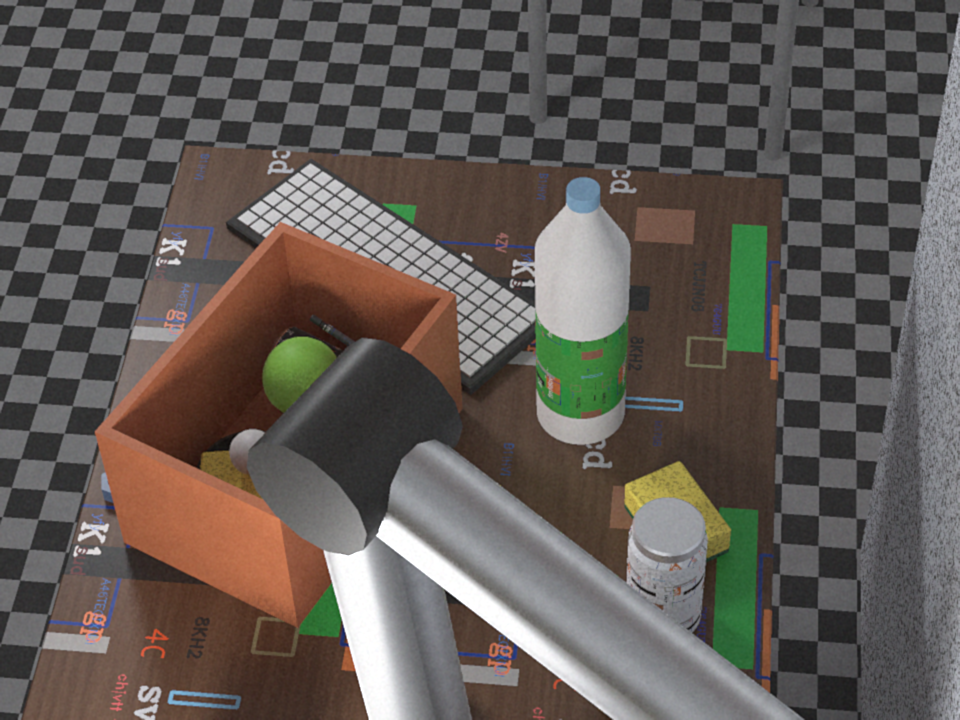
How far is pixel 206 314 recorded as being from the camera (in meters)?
2.010

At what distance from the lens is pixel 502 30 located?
3.579 m

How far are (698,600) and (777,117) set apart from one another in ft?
4.943

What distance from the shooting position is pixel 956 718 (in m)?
1.851

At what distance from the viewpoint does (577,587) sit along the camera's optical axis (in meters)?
1.336

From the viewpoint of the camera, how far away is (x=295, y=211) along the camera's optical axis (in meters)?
2.311

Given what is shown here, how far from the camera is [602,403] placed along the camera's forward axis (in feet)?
6.796

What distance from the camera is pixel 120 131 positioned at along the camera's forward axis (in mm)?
3445

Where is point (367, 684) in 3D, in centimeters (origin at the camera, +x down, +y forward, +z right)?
(23.1, 152.2, -8.0)

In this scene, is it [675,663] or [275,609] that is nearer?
[675,663]

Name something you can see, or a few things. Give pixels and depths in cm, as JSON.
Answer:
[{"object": "jar", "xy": [669, 558], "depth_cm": 185.7}]

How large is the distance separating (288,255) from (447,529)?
2.658ft

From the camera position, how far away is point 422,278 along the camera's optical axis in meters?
2.241

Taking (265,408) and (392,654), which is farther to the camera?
(265,408)

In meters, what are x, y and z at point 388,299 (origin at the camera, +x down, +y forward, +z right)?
(-0.058, 2.063, -0.088)

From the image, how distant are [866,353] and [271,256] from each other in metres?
1.276

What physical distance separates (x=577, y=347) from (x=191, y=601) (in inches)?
17.05

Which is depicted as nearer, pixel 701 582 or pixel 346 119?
pixel 701 582
